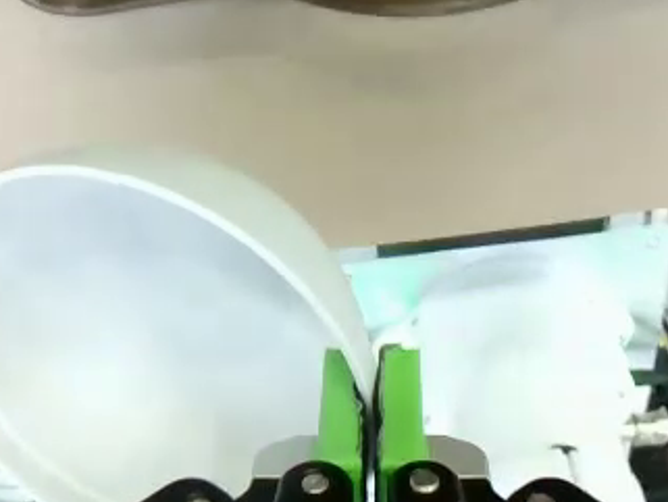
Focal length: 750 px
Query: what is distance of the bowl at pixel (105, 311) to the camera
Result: Roughly 17.6 cm.
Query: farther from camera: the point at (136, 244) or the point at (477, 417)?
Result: The point at (477, 417).
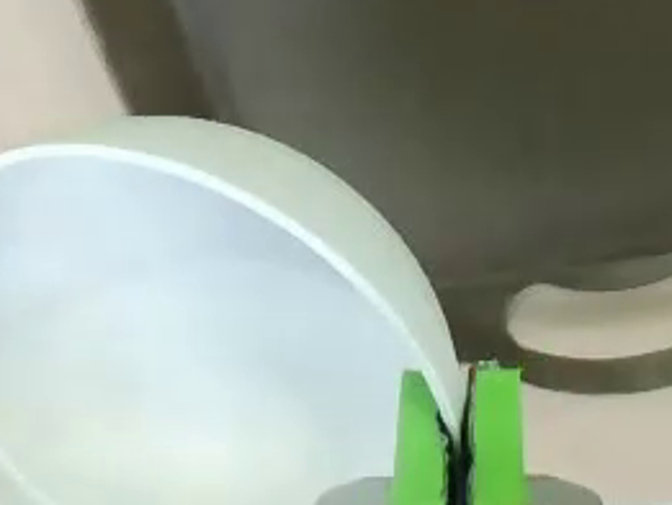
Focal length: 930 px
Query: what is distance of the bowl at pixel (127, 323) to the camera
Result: Roughly 18.0 cm.
